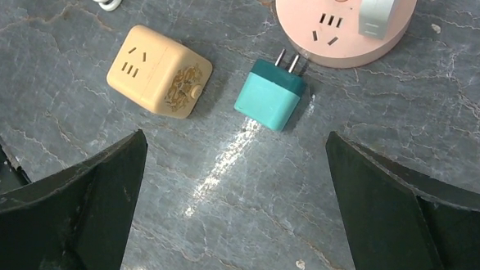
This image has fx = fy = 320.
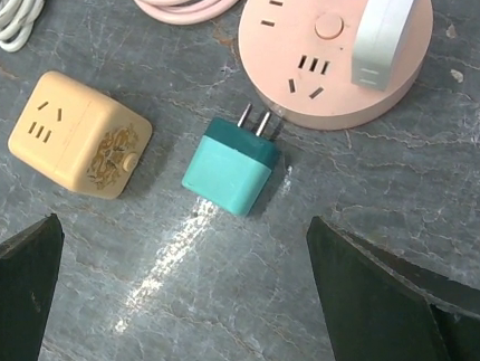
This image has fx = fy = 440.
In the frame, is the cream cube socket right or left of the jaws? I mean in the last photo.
Left
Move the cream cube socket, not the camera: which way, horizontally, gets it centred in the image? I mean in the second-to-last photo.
Right
